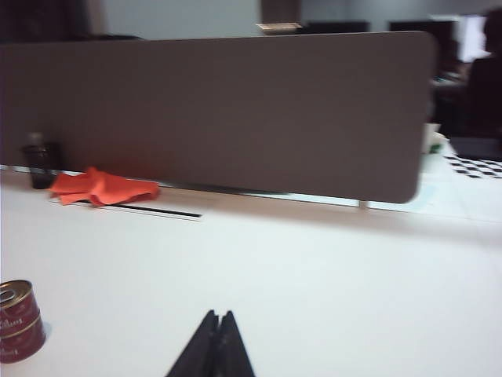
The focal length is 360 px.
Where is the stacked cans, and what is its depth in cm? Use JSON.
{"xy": [18, 320], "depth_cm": 39.0}
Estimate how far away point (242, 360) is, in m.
0.078
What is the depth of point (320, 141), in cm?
74.1
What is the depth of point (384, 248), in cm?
61.8
